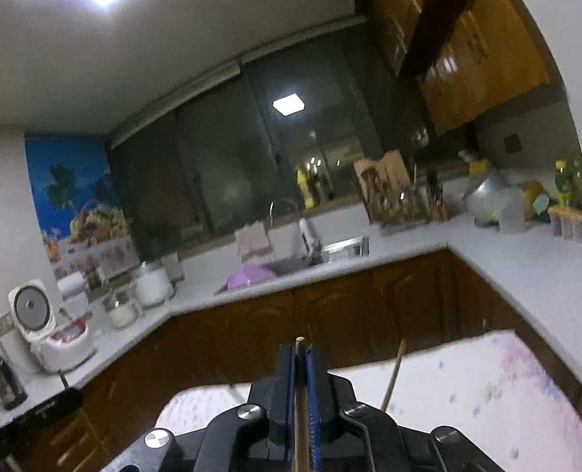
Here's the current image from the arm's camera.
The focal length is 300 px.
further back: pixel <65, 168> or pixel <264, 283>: pixel <65, 168>
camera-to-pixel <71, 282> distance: 1.5 metres
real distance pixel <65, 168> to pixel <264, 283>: 1.8 metres
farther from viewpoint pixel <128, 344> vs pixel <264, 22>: pixel <264, 22>
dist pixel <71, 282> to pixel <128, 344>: 0.7 metres
